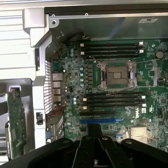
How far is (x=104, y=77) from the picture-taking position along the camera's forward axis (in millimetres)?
357

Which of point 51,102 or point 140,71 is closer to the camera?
point 51,102

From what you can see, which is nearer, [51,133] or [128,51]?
[51,133]

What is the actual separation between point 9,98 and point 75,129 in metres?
0.178

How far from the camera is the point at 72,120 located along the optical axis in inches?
14.17

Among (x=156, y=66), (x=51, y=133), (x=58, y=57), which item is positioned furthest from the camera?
(x=58, y=57)

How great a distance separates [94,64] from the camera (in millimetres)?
358

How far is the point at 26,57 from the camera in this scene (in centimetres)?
38.1

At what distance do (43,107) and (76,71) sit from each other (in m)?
0.170

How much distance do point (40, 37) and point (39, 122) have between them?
13.1 cm

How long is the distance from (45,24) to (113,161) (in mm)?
204

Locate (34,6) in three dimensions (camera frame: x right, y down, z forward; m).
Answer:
(-0.137, -0.212, 0.377)

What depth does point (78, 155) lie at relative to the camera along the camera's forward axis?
0.266 feet

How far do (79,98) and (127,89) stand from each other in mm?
127

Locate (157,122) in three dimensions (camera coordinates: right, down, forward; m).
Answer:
(0.195, 0.101, 0.359)

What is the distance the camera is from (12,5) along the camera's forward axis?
38.0 centimetres

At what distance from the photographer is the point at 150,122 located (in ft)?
1.180

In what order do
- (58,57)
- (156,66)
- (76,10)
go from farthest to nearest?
1. (58,57)
2. (156,66)
3. (76,10)

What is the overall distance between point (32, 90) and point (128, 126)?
0.877 feet

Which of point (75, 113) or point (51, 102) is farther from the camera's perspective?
point (75, 113)

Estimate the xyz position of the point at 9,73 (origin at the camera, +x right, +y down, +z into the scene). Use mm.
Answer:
(-208, -29, 380)

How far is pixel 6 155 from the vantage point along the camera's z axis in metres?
0.348

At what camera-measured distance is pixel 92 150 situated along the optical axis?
8.9 centimetres
